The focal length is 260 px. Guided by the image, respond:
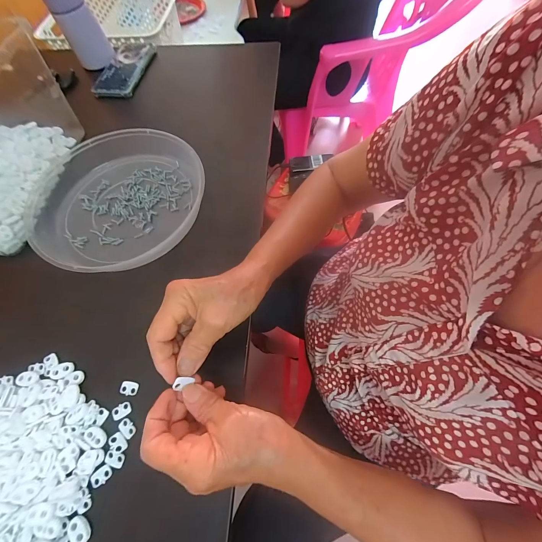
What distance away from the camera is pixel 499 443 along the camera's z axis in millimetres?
176

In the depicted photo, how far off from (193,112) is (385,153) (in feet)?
1.54

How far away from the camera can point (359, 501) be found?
0.654 feet

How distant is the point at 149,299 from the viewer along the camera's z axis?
1.074 ft

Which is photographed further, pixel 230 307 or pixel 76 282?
pixel 76 282

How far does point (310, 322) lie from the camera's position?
39.2cm

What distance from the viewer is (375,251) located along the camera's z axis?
25.5 centimetres

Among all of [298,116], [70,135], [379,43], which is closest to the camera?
[70,135]

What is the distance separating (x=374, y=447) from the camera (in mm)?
318

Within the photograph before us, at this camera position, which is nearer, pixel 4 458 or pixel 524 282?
pixel 524 282

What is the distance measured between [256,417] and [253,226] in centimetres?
26.0

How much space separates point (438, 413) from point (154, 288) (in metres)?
0.32

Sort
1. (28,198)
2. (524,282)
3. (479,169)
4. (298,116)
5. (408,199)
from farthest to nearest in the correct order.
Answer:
(298,116), (28,198), (408,199), (479,169), (524,282)

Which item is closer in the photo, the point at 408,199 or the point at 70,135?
the point at 408,199

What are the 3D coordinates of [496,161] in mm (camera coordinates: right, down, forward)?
(119, -58, 138)

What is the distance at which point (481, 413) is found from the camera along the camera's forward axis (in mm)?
179

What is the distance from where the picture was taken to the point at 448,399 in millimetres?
197

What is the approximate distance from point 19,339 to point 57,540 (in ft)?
0.69

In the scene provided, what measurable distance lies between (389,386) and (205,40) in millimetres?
1044

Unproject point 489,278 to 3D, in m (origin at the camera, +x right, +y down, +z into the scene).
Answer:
(0.124, 0.004, 0.149)

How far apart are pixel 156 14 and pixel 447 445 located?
109.1 centimetres

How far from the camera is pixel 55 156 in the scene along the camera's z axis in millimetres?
422

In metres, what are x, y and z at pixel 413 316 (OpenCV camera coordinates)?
(0.117, 0.038, 0.216)
